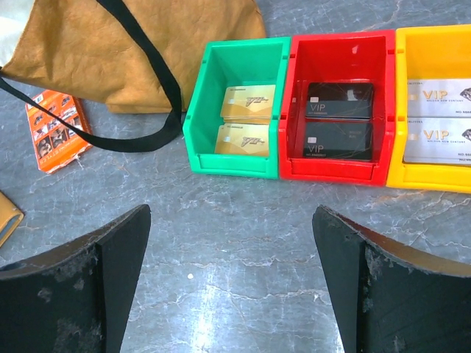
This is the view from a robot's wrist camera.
distance camera to the pale credit card near (432, 98) (cm): 36.0
the pale credit card near (432, 98) left-right relation to gripper: right
